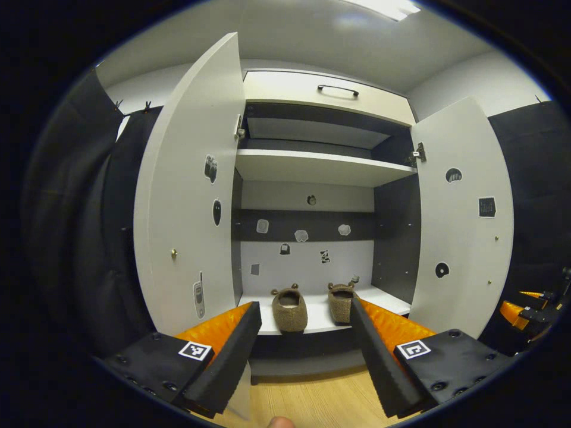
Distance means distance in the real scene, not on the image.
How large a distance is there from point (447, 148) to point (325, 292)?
27.28 inches

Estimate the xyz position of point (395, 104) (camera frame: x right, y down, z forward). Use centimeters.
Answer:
(34.4, -40.9, 44.5)

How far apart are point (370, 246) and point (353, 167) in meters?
0.40

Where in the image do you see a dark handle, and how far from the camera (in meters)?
(356, 94), 0.426 meters

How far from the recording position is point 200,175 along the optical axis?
0.701 feet

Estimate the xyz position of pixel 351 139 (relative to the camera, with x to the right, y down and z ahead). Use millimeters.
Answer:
(243, -319, 636)

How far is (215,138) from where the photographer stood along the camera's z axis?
249 mm

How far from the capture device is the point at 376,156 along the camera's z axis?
666 mm

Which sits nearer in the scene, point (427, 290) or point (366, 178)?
point (427, 290)

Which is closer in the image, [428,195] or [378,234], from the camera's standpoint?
[428,195]

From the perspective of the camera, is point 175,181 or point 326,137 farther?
point 326,137

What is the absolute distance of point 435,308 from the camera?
1.085 feet

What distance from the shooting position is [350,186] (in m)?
0.70

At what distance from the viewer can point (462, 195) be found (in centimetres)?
29.7

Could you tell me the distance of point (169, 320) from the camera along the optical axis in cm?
11.3

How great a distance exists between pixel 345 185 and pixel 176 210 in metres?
0.65

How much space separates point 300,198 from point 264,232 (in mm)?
186

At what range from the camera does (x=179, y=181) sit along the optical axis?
159 mm
